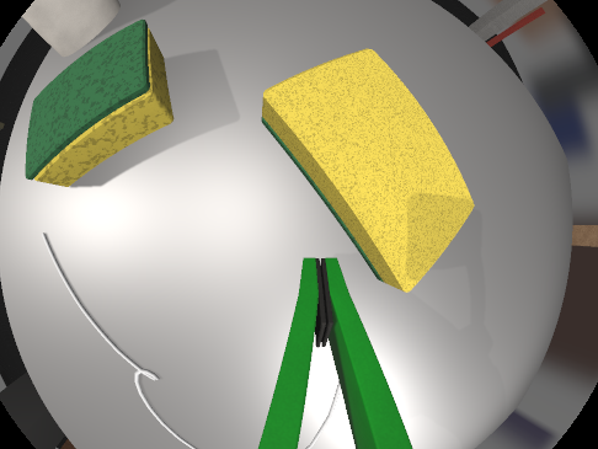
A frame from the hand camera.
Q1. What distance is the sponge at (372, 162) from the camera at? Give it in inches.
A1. Estimated at 3.2 inches.

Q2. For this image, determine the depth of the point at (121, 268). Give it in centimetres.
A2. The camera is 8.6 centimetres from the point at (121, 268).

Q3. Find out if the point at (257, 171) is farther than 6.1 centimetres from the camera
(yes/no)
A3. Yes

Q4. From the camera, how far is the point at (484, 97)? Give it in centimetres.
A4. Close to 14.3 centimetres.

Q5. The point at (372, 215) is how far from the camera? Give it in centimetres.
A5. Maybe 8.2 centimetres.

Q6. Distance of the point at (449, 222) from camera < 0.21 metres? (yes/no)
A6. Yes

